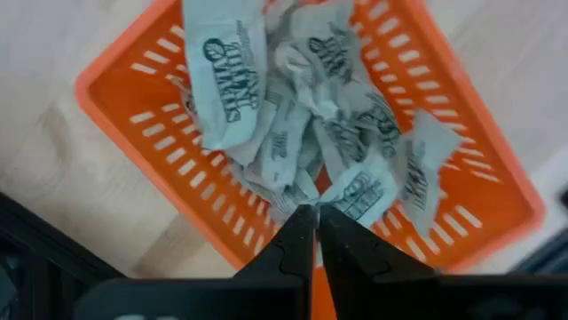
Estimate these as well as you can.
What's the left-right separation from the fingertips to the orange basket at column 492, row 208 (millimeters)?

right: 76 mm

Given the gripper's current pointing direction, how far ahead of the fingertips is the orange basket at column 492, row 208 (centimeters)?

0.9 cm

